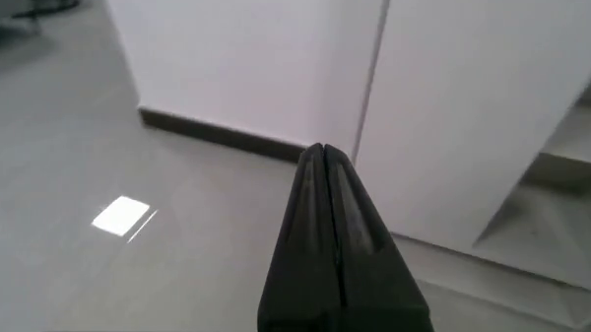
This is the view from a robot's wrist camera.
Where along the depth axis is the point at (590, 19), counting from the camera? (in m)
0.254 metres

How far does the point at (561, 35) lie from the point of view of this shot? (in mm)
269 millimetres

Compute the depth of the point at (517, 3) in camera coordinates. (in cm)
26.4 centimetres

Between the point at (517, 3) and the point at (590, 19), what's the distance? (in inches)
2.2 inches

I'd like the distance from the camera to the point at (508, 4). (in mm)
266 millimetres

